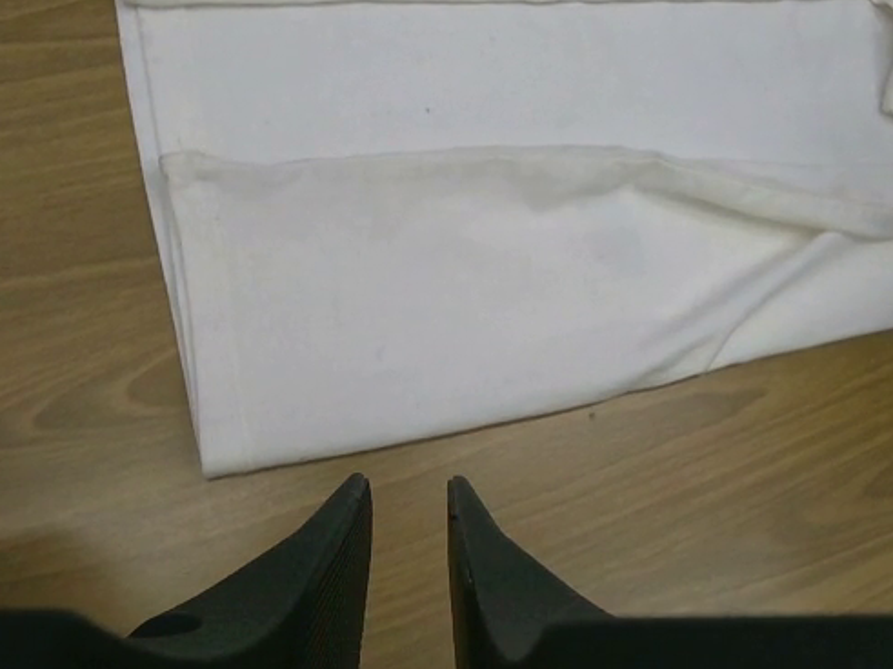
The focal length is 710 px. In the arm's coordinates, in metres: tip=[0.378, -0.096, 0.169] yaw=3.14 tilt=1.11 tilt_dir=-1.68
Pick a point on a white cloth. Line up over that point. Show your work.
White cloth: at (368, 300)
Where the gripper would land: (344, 528)
Offset right in the image ~ 0.007 m
Offset up in the image ~ 0.097 m
Image right, in the arm's axes = (cos(yaw), sin(yaw)) = (cos(3.14), sin(3.14)) = (-1.000, 0.002)
Image up, in the arm's axes = (-sin(yaw), cos(yaw)) = (-0.002, -1.000)
Move = offset right * image right + offset up * image up = 0.007 * (-1.000, 0.002) + 0.097 * (-0.002, -1.000) = (-0.007, -0.097) m
Target = tip + move = (0.378, -0.096) + (-0.007, -0.097) = (0.371, -0.193) m
Length of the move = sqrt((-0.007)**2 + (-0.097)**2) = 0.097 m
Lined up before the move (within 0.02 m)? 0.097 >= 0.02, so no
